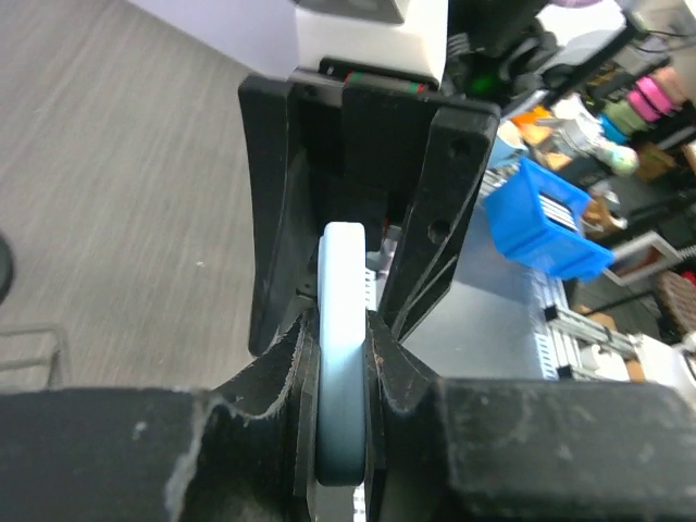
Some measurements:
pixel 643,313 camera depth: 295.7cm
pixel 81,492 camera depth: 2.9cm
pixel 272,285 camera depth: 18.5cm
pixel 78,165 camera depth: 42.7cm
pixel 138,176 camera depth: 45.8cm
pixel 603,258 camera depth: 77.5cm
